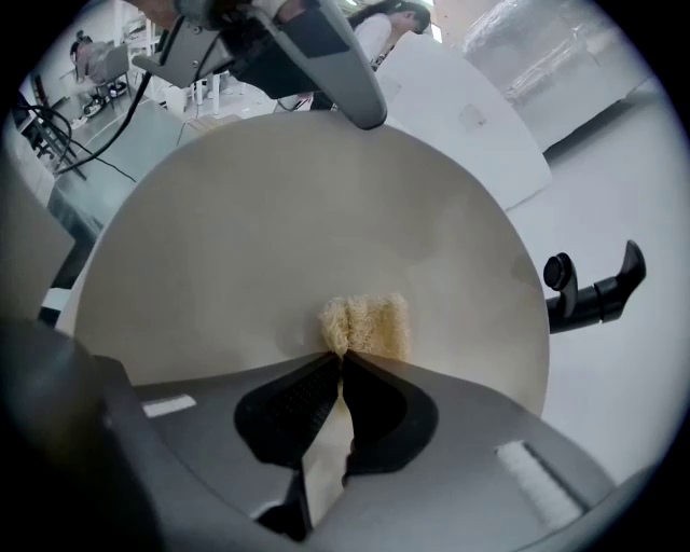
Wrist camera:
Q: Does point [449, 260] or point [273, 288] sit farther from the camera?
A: point [449, 260]
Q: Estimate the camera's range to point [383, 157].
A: ~118 millimeters
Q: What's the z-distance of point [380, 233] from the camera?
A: ~125 millimeters
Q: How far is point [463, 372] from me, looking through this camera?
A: ~115 millimeters
